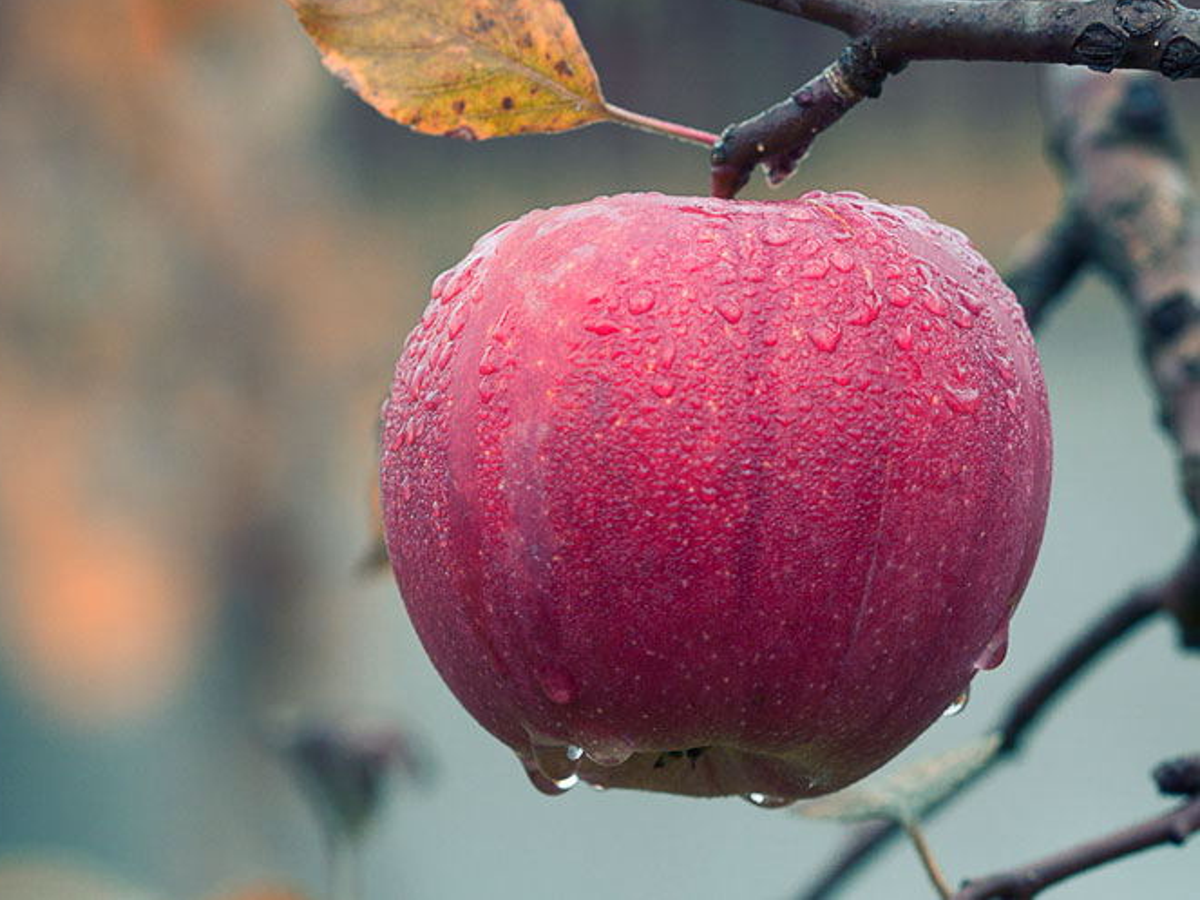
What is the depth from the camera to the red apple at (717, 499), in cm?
105.5
